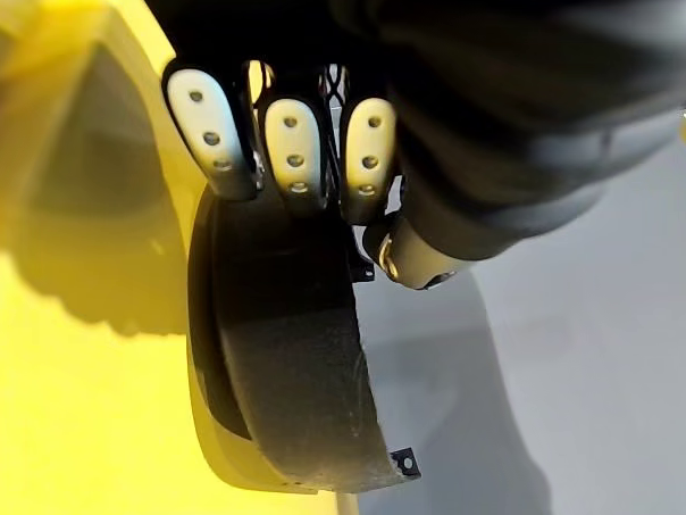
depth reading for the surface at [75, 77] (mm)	103
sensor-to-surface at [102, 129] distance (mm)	108
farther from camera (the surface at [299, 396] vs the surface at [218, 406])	surface at [218, 406]
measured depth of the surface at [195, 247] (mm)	139
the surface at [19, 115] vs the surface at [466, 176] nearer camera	surface at [466, 176]
